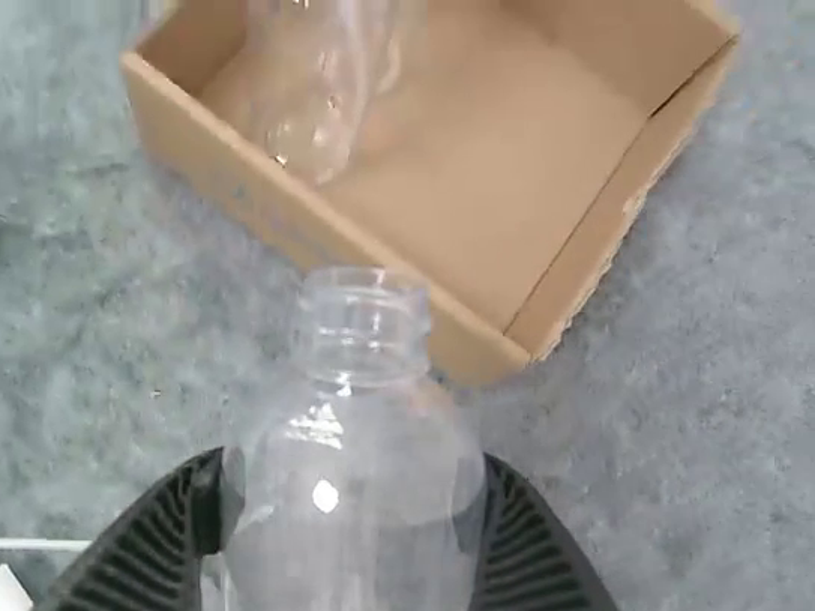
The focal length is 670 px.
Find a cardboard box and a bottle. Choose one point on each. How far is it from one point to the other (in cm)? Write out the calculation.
Cardboard box: pixel (506, 165), depth ≈ 27.6 cm
Bottle: pixel (353, 494), depth ≈ 10.8 cm
Offset across the image ≈ 11.9 cm
Depth offset = 27.6 - 10.8 = 16.8 cm
Total distance = sqrt(offset across the image^2 + depth offset^2) = sqrt(11.9^2 + 16.8^2) = 20.6 cm
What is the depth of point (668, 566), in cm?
24.9
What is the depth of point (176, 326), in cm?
24.2
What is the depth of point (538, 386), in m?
0.26
